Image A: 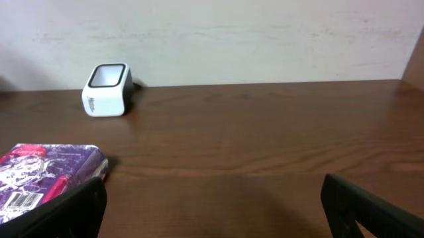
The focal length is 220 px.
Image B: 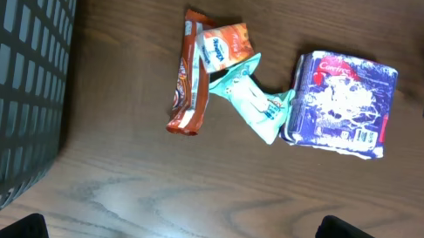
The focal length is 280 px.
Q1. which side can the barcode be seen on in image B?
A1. right

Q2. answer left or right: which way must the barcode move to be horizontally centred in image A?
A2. right

